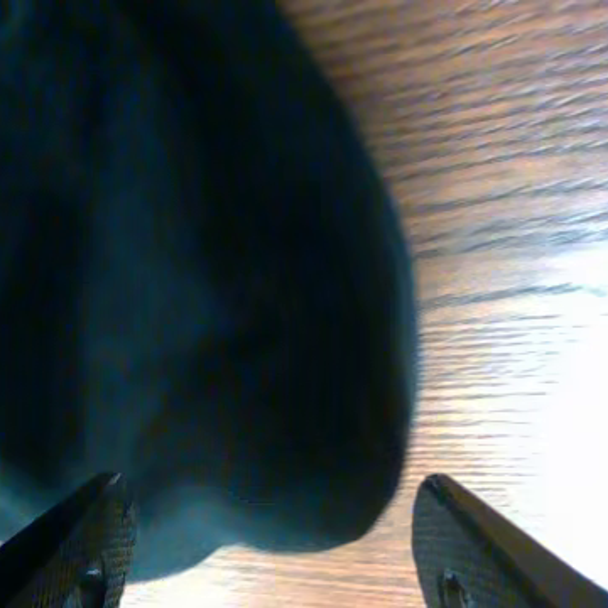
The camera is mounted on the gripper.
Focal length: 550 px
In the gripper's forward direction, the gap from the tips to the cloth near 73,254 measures 3.4 cm.
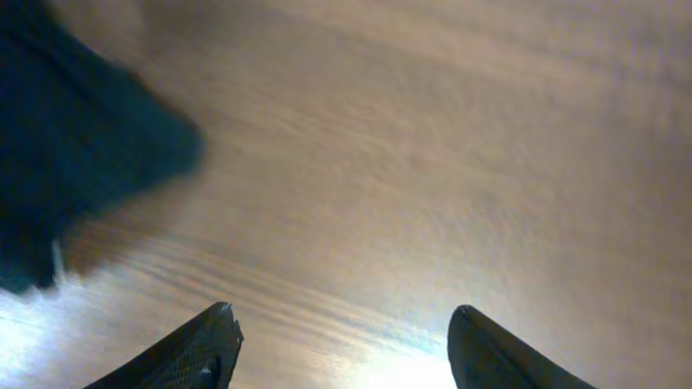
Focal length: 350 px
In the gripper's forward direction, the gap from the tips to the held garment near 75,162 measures 22.3 cm.
